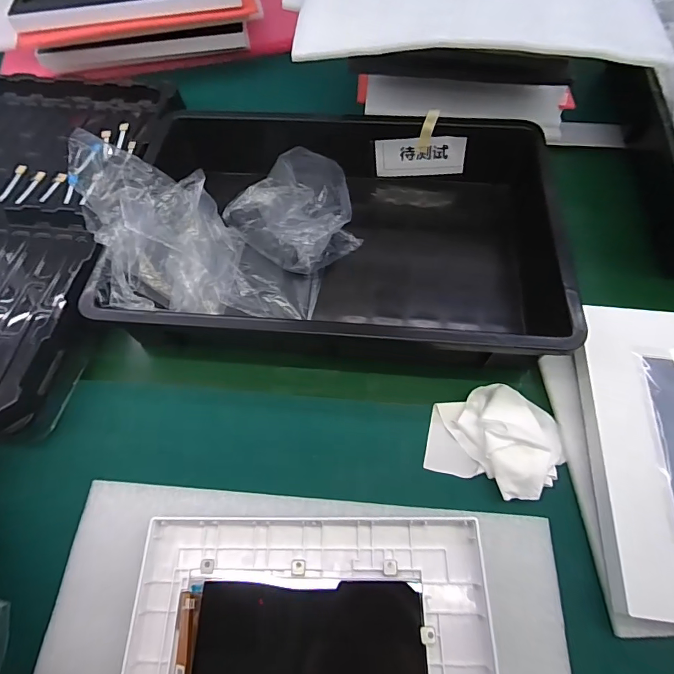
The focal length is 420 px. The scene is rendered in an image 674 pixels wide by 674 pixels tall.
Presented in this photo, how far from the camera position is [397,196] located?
55.2 cm

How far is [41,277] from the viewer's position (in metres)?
0.440

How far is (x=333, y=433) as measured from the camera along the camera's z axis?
1.258 ft

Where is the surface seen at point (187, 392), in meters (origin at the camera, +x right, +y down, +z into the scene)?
(-0.143, 0.053, 0.400)

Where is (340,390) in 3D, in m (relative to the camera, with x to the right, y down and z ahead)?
(0.003, 0.052, 0.406)

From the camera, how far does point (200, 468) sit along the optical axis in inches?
14.51

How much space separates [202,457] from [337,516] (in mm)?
131

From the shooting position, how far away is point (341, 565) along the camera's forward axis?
12.90 inches

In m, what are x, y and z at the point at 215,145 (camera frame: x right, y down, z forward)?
(-0.153, -0.241, 0.530)

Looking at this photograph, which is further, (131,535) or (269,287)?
(269,287)

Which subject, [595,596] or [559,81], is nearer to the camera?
[595,596]

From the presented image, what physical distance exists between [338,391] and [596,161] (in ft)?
1.628

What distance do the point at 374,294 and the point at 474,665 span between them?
32.4 centimetres

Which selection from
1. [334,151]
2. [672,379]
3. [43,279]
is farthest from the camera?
[334,151]

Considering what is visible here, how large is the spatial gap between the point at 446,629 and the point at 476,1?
527mm

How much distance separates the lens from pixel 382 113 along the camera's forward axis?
487mm

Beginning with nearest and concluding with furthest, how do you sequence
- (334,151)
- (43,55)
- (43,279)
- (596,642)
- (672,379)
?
(596,642), (672,379), (43,279), (334,151), (43,55)

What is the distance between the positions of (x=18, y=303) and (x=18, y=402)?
0.398 feet

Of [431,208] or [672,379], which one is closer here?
[672,379]

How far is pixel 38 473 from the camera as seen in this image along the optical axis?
14.23 inches

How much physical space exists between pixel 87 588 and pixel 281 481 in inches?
6.35

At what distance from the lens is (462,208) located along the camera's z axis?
20.96 inches

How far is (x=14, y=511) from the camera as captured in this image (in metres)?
0.346
